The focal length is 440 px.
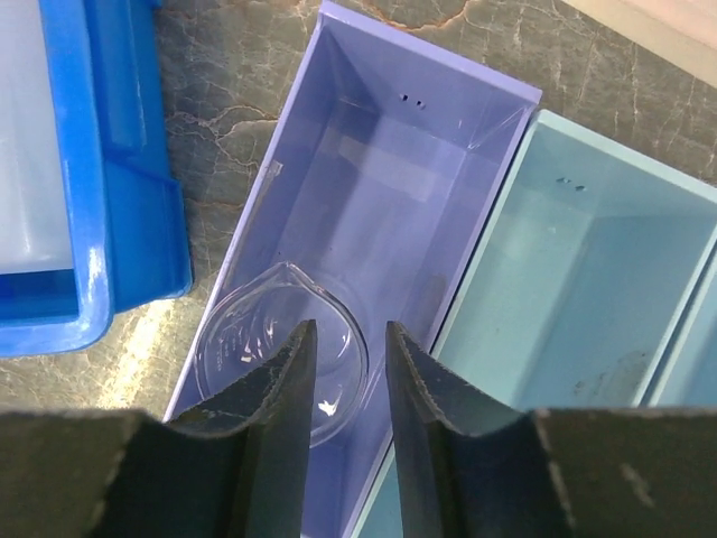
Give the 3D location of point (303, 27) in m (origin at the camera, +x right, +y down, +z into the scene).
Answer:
(-0.025, -0.115, 0.207)

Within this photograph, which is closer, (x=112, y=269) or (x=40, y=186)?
(x=112, y=269)

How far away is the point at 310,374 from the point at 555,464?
9.8 cm

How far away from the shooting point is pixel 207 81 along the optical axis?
208 millimetres

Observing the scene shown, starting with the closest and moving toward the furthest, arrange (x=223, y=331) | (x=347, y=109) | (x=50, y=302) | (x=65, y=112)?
(x=65, y=112)
(x=223, y=331)
(x=50, y=302)
(x=347, y=109)

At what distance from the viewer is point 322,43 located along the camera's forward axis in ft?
0.46

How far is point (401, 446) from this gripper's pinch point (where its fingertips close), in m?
0.05

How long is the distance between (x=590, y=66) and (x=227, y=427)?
232 mm

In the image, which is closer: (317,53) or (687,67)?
(317,53)

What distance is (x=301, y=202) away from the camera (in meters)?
0.21

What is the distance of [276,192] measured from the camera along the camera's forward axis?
0.514 ft

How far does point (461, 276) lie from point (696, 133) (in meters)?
0.17

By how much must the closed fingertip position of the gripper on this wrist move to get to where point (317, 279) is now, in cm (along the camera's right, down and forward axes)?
(-1.7, -1.6, 6.3)

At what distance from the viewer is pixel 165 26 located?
0.672 feet

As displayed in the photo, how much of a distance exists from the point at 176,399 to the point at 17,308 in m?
0.07

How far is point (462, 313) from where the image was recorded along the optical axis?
8.41 inches

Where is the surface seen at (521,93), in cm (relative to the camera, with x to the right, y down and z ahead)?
(5.1, -5.4, 13.4)

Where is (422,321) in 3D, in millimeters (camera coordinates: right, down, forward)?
(25, 19, 163)

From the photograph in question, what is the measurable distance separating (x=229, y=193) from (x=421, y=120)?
97 millimetres

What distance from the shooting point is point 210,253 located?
0.701 feet

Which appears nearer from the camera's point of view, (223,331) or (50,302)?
(223,331)

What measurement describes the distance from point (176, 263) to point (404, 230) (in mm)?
107

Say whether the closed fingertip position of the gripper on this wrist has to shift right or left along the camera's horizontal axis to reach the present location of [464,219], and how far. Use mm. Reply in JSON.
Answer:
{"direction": "right", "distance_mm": 43}

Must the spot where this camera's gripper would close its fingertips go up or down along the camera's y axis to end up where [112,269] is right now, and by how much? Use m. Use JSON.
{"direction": "up", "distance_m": 0.021}

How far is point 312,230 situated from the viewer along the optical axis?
210 mm

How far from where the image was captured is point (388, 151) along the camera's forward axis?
0.683 feet

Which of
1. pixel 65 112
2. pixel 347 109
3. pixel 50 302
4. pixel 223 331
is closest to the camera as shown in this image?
pixel 65 112
